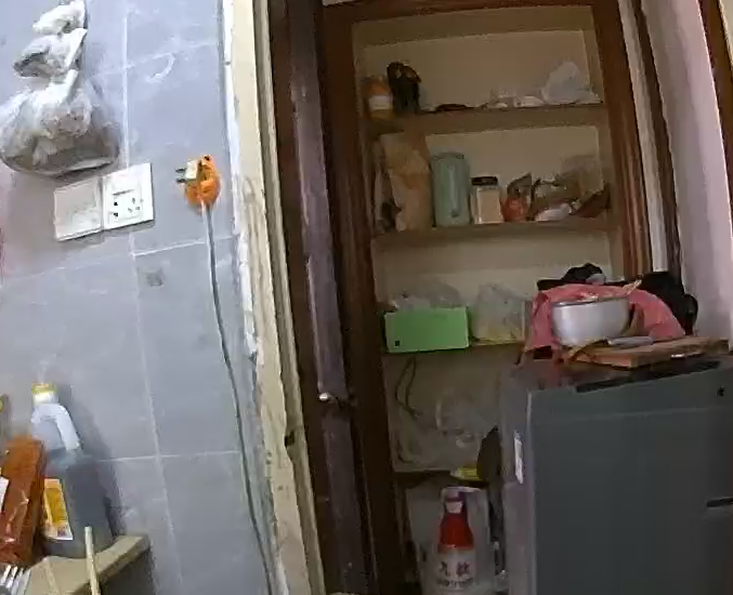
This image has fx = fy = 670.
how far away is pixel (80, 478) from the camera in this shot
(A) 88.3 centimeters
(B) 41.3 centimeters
(A)
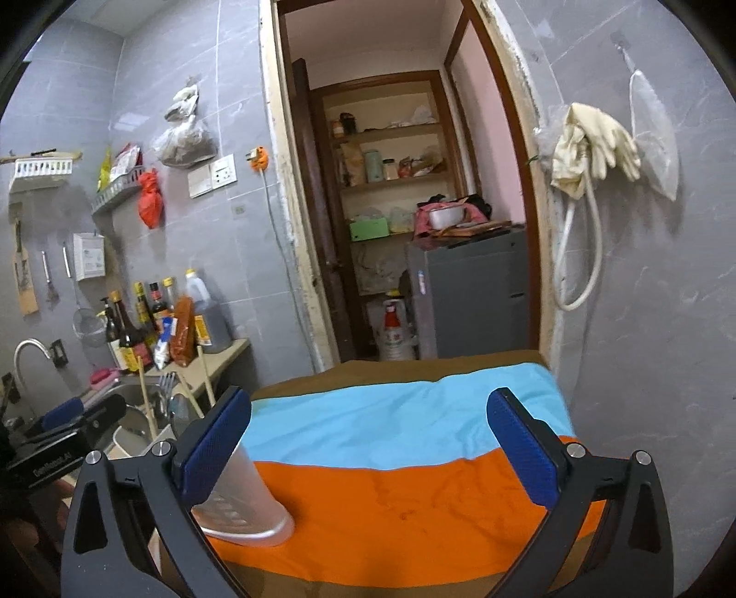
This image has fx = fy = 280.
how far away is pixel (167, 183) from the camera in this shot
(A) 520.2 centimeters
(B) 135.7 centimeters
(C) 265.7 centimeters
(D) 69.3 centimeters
(D)
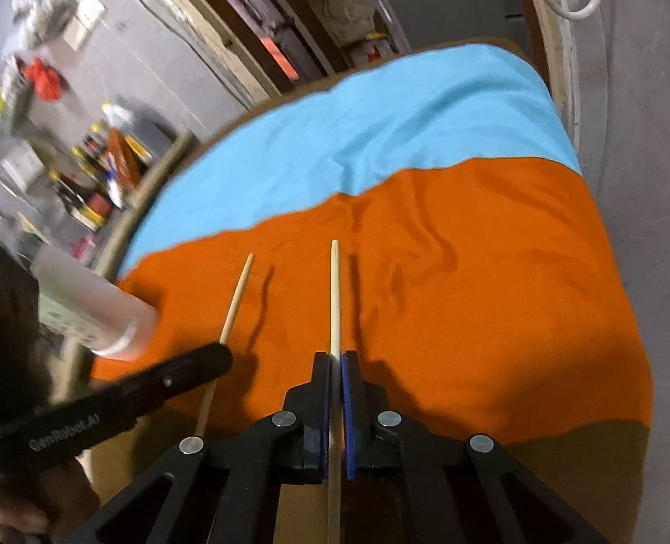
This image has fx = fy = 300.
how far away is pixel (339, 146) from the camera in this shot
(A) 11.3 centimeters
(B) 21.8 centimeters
(B)
